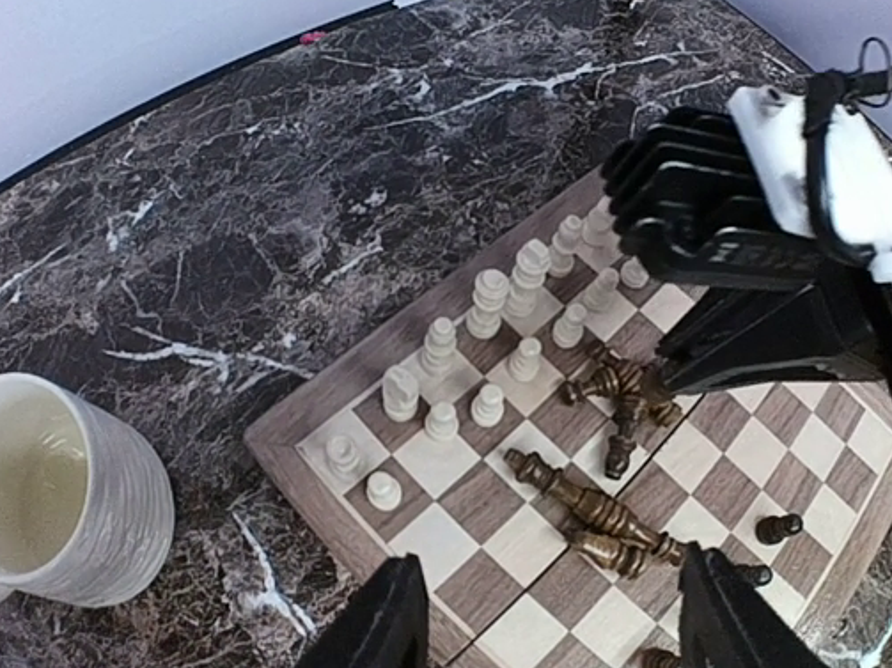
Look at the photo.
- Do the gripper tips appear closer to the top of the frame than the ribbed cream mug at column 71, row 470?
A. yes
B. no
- B. no
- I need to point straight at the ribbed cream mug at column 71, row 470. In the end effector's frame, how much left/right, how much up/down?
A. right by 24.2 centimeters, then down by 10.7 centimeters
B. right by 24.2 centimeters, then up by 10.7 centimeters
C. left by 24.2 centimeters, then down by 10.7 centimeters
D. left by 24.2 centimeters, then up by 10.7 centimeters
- C. left by 24.2 centimeters, then down by 10.7 centimeters
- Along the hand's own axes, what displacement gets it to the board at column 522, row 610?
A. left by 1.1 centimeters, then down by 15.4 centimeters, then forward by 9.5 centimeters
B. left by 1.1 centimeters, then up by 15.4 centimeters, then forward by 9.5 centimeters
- A. left by 1.1 centimeters, then down by 15.4 centimeters, then forward by 9.5 centimeters
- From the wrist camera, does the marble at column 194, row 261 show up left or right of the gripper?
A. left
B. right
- A. left
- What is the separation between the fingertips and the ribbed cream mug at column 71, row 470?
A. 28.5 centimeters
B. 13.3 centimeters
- A. 28.5 centimeters
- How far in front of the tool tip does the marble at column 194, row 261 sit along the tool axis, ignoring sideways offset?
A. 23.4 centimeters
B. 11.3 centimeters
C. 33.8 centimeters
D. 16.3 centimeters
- A. 23.4 centimeters
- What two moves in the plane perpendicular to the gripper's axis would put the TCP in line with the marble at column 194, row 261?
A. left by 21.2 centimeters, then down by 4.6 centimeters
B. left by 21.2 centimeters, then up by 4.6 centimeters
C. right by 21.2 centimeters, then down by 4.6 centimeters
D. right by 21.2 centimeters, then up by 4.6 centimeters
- A. left by 21.2 centimeters, then down by 4.6 centimeters
